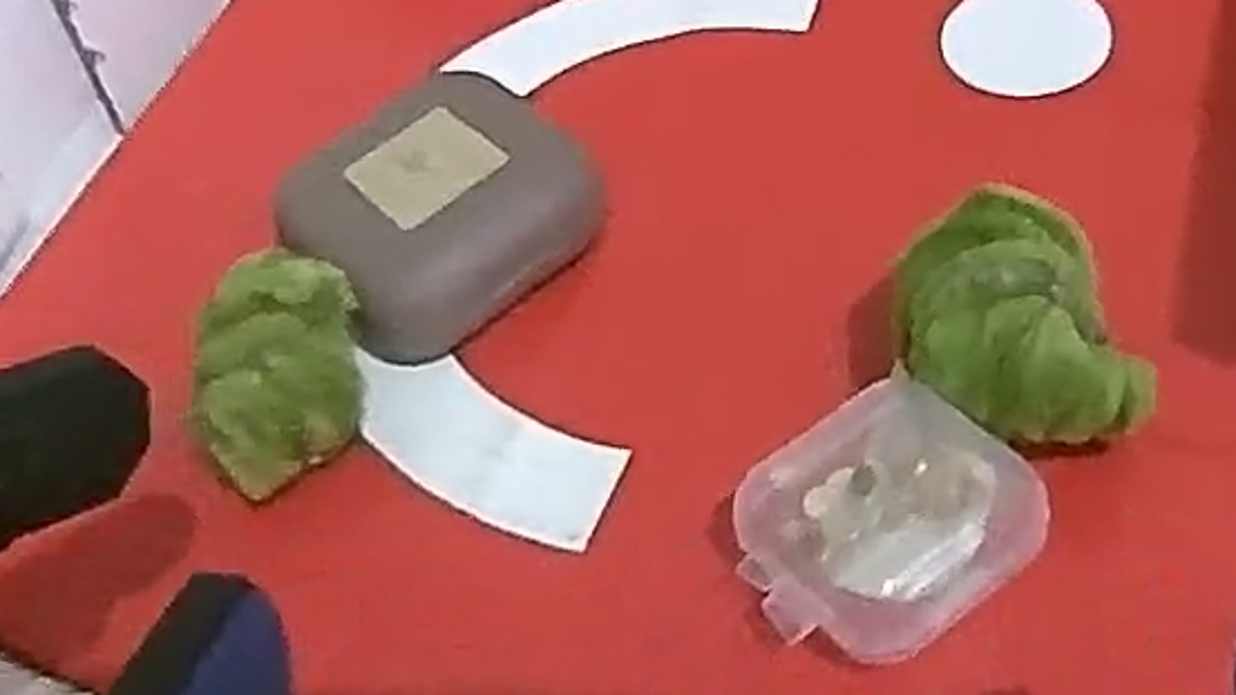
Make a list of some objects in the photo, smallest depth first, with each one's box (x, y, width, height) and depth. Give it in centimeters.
clear plastic container: [733, 375, 315, 289]; 17.0 cm
green fuzzy toy: [894, 185, 262, 262]; 18.4 cm
green fuzzy toy: [188, 250, 174, 253]; 19.2 cm
gray soap-like box: [273, 72, 333, 290]; 21.9 cm

